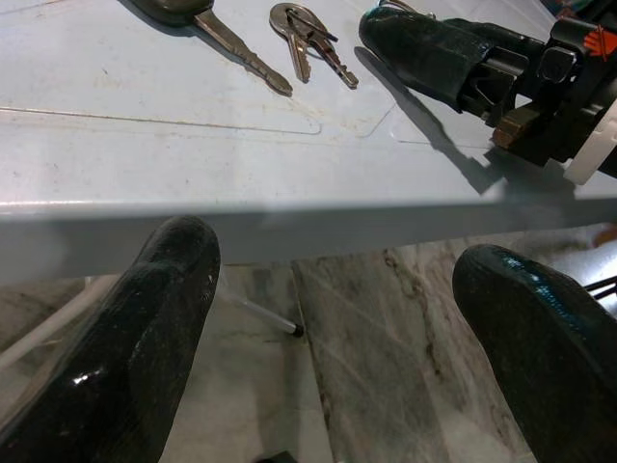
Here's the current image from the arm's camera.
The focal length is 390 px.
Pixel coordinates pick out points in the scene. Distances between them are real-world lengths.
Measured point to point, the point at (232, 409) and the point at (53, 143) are 811 mm apart.
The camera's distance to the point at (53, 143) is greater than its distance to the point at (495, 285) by 22 mm.
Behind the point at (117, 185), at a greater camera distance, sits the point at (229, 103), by 35 mm.
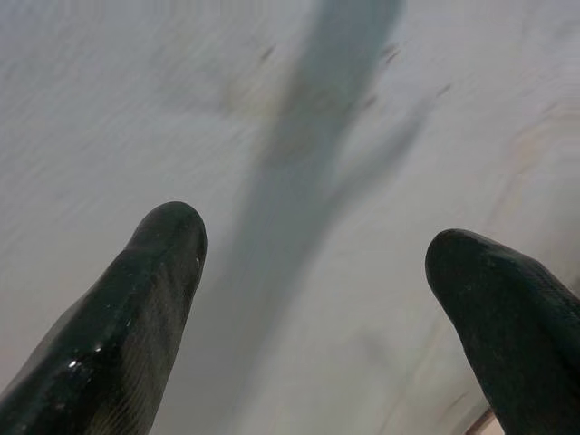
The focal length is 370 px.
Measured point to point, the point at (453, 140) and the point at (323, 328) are 177 mm apart.
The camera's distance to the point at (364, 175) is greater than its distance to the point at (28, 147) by 93 mm.
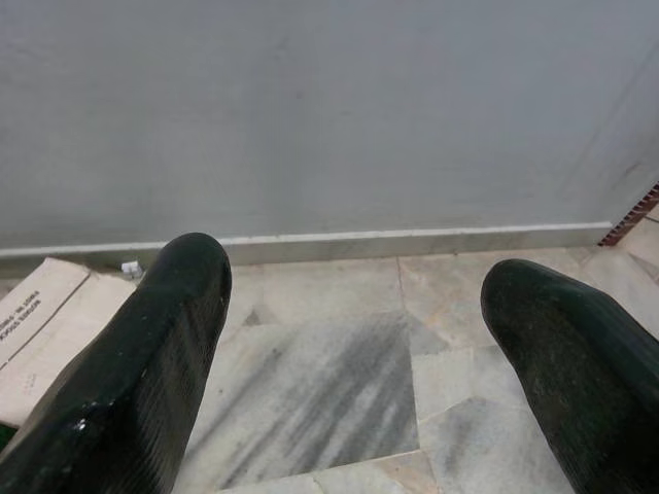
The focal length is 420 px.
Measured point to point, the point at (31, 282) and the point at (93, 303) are 123 mm apart.
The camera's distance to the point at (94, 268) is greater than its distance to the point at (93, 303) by 224 mm.
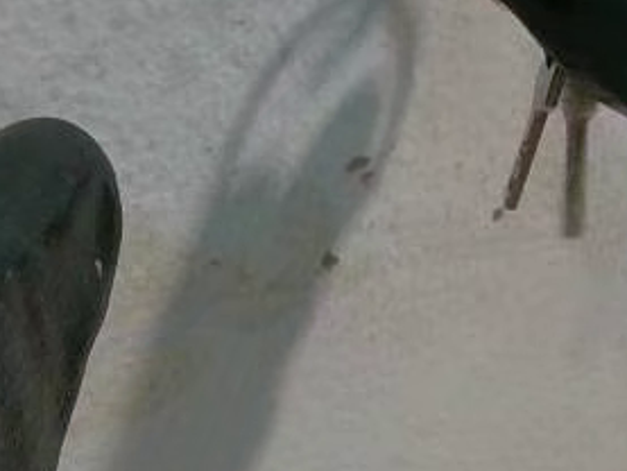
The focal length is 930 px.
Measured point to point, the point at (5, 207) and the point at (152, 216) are 112 mm apart.
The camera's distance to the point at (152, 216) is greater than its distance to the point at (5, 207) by 112 mm.
